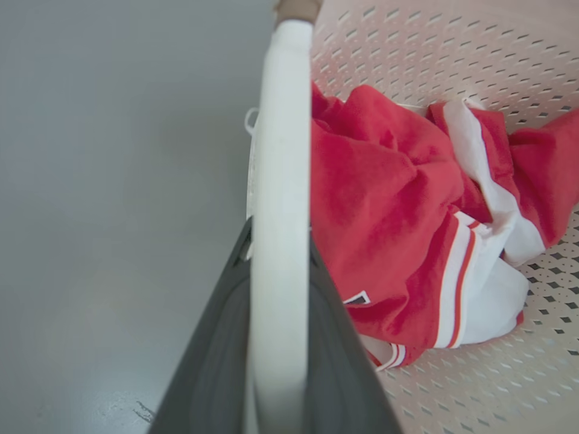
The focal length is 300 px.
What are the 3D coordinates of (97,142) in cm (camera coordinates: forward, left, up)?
(18.9, 13.1, 5.1)

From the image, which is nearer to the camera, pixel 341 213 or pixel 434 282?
pixel 341 213

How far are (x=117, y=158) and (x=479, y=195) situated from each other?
0.794 feet

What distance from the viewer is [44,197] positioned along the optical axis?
0.598 ft

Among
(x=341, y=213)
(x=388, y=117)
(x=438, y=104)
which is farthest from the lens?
(x=438, y=104)

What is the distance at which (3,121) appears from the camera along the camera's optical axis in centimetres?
17.5

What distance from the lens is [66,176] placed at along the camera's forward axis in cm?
18.5

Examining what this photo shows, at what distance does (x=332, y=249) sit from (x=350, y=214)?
0.052 ft

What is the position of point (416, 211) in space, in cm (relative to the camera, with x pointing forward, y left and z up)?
(13.9, -5.7, 0.3)

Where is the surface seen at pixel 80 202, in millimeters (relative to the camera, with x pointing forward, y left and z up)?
(188, 142, 10)

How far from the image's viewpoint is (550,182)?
18.6 centimetres

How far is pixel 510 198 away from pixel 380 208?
0.413ft

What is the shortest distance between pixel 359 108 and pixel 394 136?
24 millimetres

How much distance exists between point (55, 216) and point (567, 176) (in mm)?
329

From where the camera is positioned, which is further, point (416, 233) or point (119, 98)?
point (119, 98)

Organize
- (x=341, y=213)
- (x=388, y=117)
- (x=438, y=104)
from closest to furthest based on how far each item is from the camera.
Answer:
(x=341, y=213) → (x=388, y=117) → (x=438, y=104)

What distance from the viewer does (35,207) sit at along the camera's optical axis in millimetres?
181

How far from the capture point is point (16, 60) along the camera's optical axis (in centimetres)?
17.6

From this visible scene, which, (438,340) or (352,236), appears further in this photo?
(438,340)

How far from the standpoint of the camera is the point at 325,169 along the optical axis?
12.5cm

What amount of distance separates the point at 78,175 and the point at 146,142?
0.051 m

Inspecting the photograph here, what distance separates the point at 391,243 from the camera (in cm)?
13.3

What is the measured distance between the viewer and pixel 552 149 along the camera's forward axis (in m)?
0.182
